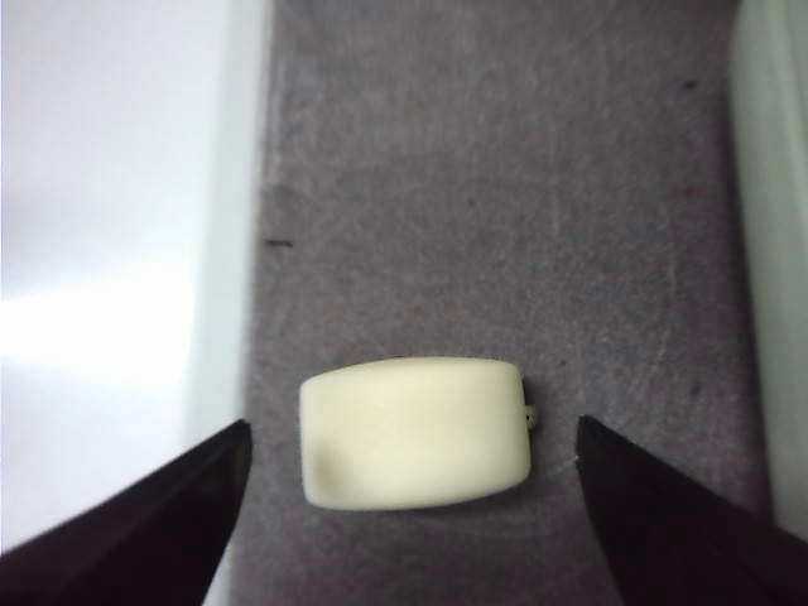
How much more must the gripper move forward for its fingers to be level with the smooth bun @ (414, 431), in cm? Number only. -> 1.0
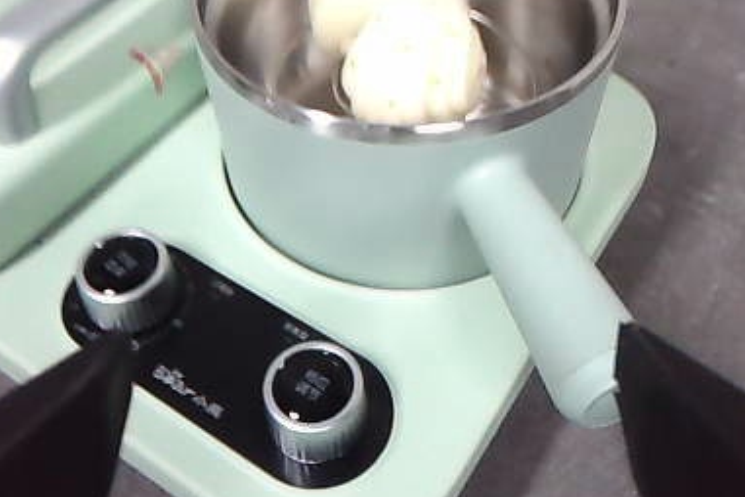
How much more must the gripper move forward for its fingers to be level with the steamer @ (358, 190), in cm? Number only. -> 16.3
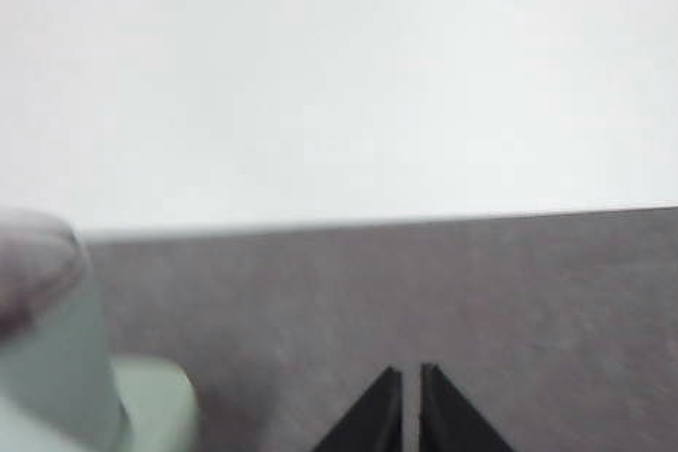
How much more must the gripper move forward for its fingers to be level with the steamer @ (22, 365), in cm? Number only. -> 11.0
